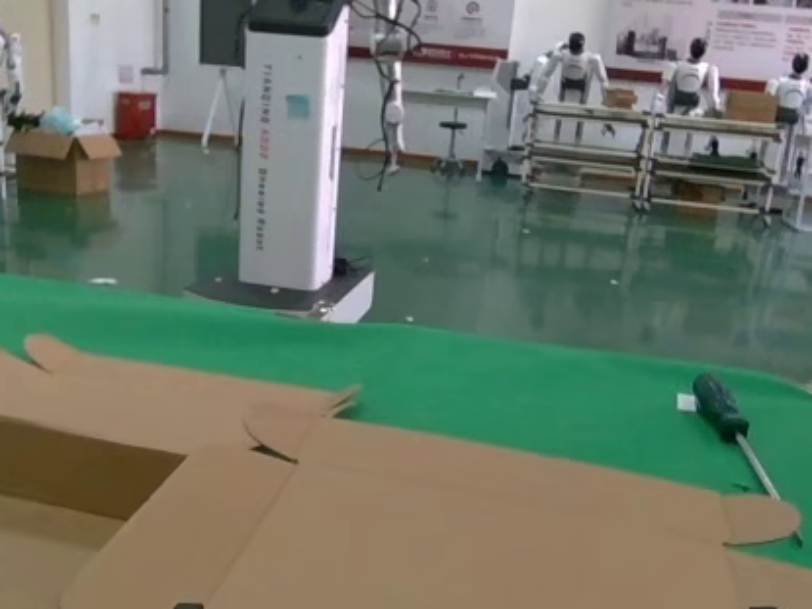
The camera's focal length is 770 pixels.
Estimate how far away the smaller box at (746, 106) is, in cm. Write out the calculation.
Physical span ≈ 38.3 cm
Edge pixels: (725, 104), (778, 109)
Apparent span = √((778 − 725)² + (109 − 104)²) = 53 px
Depth = focal length × physical span / apparent span = 770 × 38.3 / 53 = 556.4 cm
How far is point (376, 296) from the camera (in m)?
3.416
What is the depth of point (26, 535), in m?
0.435
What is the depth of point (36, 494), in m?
0.464
